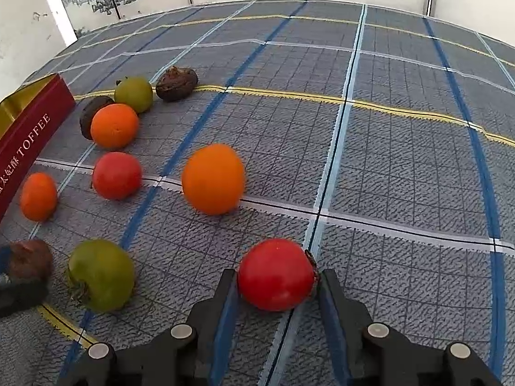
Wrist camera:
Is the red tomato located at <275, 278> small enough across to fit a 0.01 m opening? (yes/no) no
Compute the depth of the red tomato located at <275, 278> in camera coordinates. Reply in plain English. It's roughly 0.105 m from the lens.
